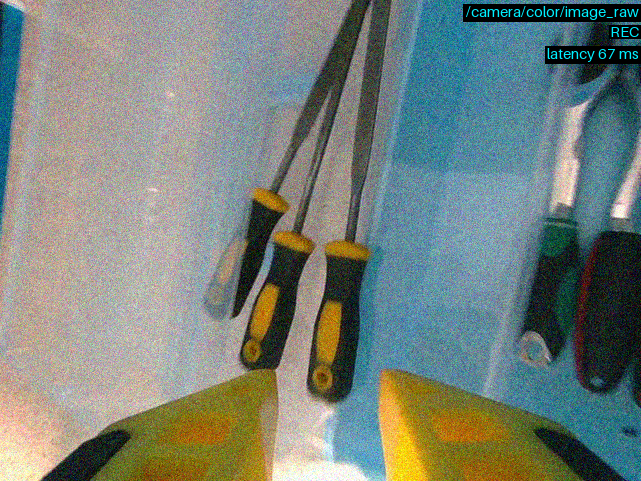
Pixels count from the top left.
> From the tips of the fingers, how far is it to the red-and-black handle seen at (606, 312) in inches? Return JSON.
{"value_in": 5.2}
